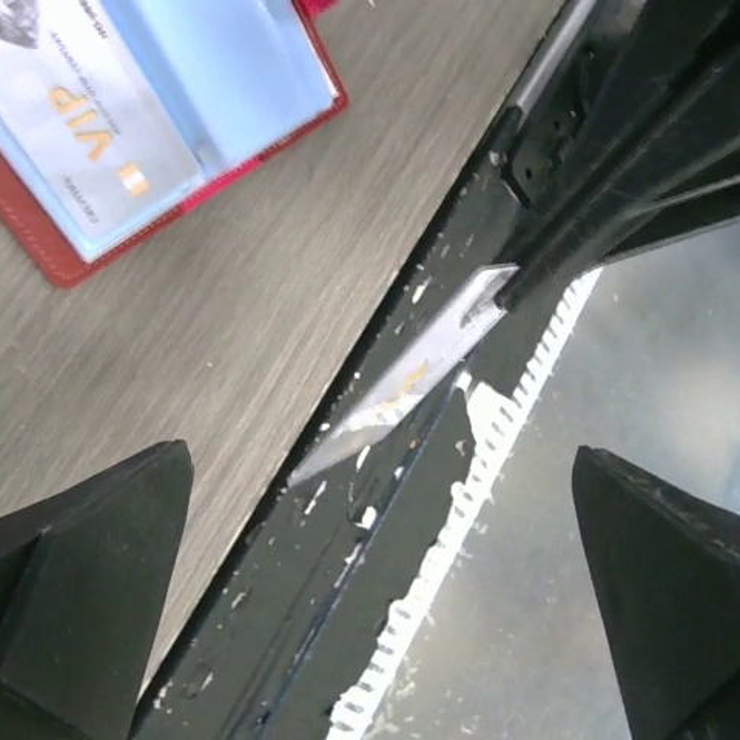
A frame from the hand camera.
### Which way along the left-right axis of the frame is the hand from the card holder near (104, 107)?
Right

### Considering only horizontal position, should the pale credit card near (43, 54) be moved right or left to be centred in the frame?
Right

